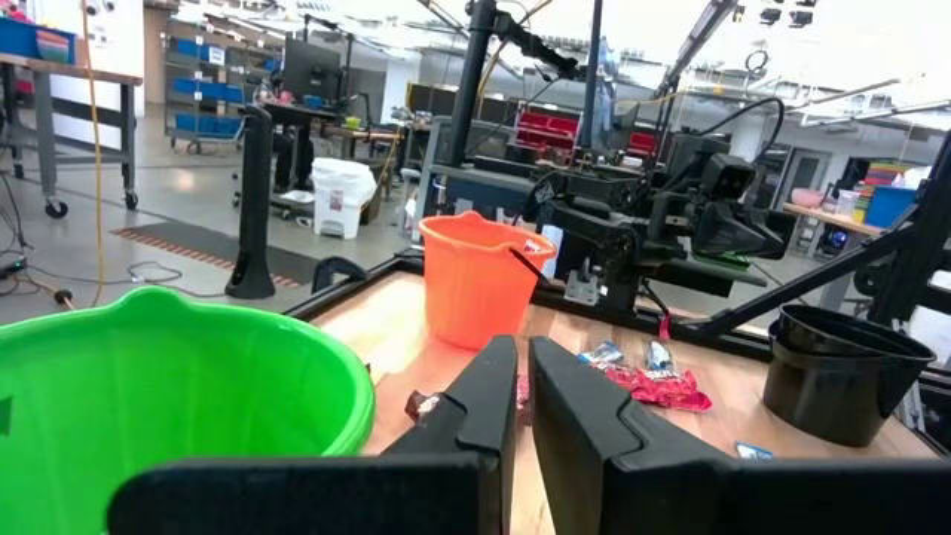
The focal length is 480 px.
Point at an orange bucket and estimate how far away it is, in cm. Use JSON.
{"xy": [480, 281], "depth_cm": 53.1}
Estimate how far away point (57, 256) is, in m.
2.766
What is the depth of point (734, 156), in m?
0.595
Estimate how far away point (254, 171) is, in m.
2.628
